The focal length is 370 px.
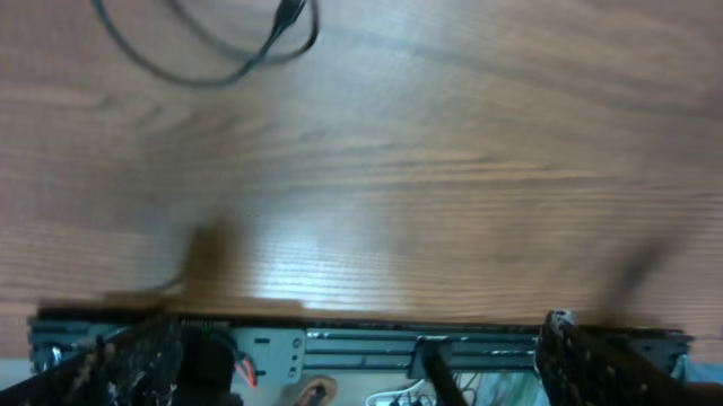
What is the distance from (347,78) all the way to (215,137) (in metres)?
0.129

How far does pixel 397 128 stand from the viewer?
0.356m

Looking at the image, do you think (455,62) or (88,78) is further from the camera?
(455,62)

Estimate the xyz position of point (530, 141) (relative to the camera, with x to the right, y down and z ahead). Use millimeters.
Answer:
(178, -66, 389)

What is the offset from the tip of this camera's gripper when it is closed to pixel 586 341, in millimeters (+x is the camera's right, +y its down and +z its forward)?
(48, -5, -18)

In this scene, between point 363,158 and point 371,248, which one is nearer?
point 363,158

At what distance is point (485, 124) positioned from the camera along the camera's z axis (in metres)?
0.373

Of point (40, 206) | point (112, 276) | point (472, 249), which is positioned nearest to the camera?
point (40, 206)

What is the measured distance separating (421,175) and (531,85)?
5.64 inches

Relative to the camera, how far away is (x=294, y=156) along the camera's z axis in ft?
1.131

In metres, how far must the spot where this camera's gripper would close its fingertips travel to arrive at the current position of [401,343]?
0.347

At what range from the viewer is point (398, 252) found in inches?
15.70

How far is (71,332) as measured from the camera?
0.333 m

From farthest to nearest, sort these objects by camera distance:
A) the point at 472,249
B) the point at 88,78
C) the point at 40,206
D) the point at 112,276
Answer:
the point at 472,249
the point at 112,276
the point at 40,206
the point at 88,78

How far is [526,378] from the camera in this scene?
0.486m

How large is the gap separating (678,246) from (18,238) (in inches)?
29.01

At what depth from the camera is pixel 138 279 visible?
0.351 m

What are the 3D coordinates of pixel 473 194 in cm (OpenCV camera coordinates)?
(12.0, -1.0, 39.6)

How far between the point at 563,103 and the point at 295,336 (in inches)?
14.62

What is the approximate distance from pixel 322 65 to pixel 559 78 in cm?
24.3

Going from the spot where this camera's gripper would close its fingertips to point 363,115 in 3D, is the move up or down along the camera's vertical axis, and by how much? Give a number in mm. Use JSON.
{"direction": "up", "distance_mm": 117}

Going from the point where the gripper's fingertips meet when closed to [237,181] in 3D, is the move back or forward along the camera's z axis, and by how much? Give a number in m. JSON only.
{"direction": "forward", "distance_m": 0.246}

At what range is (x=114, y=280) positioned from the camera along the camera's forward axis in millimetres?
347

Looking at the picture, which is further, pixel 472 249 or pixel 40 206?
pixel 472 249

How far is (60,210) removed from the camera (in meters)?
0.318

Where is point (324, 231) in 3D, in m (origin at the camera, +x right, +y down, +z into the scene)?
(-0.039, 0.029, 0.375)

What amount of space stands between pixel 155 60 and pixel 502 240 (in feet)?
1.270
